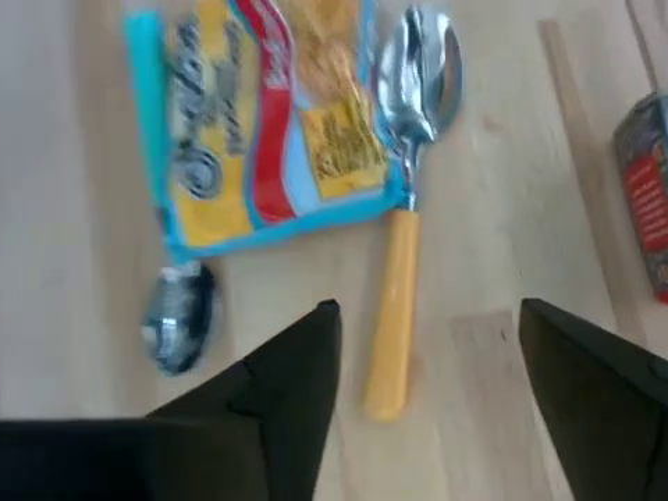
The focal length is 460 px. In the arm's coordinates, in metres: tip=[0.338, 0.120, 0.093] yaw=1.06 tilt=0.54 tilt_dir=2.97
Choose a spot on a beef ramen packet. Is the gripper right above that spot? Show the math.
Beef ramen packet: pixel (272, 166)
Going straight down, the gripper lands at: (464, 321)
Gap right in the picture ≈ -0.077 m
Gap up in the picture ≈ 0.064 m
Picture right, in the arm's axes = (cos(yaw), sin(yaw)) = (cos(1.06), sin(1.06)) = (0.489, 0.872)
Picture up, in the arm's axes = (-sin(yaw), cos(yaw)) = (-0.872, 0.489)
Move = gap right × picture right + gap up × picture up = -0.077 × (0.489, 0.872) + 0.064 × (-0.872, 0.489) = (-0.093, -0.036) m
Target = tip + move = (0.338, 0.120) + (-0.093, -0.036) = (0.245, 0.084) m
Length of the move = √((-0.093)² + (-0.036)²) = 0.100 m
Lined up (within 0.02 m)? 0.100 ≥ 0.02, so no
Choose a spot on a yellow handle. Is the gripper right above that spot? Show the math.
Yellow handle: pixel (390, 362)
Going straight down, the gripper lands at: (464, 321)
Gap right in the picture ≈ -0.034 m
Gap up in the picture ≈ -0.019 m
Picture right, in the arm's axes = (cos(yaw), sin(yaw)) = (cos(1.06), sin(1.06)) = (0.489, 0.872)
Picture up, in the arm's axes = (-sin(yaw), cos(yaw)) = (-0.872, 0.489)
Move = gap right × picture right + gap up × picture up = -0.034 × (0.489, 0.872) + (-0.019) × (-0.872, 0.489) = (0.000, -0.039) m
Target = tip + move = (0.338, 0.120) + (0.000, -0.039) = (0.338, 0.081) m
Length of the move = √(0.000² + (-0.039)²) = 0.039 m
Lined up (within 0.02 m)? 0.039 ≥ 0.02, so no
